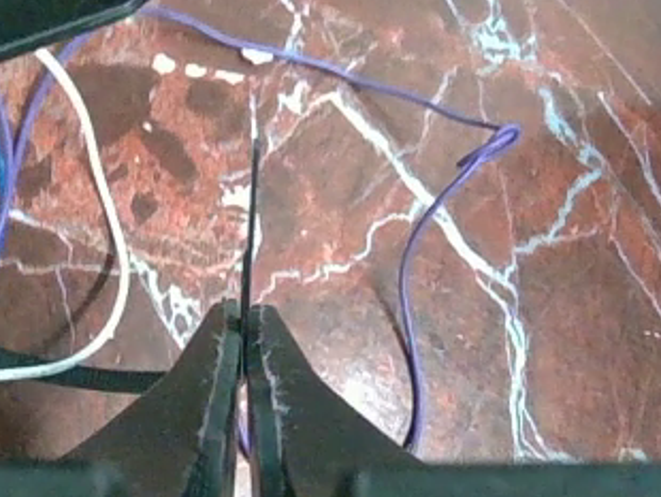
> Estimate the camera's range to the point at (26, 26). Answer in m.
0.119 metres
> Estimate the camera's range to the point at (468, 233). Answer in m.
0.259 metres
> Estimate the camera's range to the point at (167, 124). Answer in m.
0.218 metres
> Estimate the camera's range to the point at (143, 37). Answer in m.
0.225 metres
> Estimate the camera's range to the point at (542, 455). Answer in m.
0.241 metres
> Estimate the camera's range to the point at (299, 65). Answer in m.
0.250 metres
